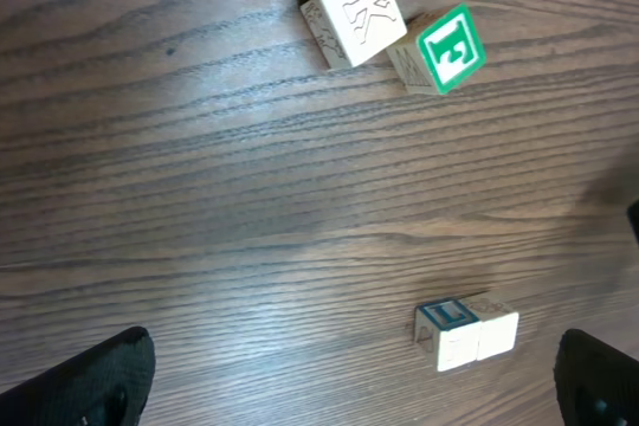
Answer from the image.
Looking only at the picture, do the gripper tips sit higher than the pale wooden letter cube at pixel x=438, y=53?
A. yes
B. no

B.

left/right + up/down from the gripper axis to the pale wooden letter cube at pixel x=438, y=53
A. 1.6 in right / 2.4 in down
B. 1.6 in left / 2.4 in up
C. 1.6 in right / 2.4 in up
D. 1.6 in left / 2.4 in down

C.

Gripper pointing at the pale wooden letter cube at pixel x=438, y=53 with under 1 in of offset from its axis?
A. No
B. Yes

A.

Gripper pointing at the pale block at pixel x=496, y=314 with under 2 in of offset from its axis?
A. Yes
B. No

B.

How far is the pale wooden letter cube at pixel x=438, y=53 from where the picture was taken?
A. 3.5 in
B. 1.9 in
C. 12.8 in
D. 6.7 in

D.

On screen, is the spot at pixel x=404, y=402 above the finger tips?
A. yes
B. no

B.

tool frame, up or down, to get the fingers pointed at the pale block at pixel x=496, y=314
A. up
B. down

B.

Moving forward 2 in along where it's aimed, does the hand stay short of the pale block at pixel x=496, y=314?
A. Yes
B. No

A.

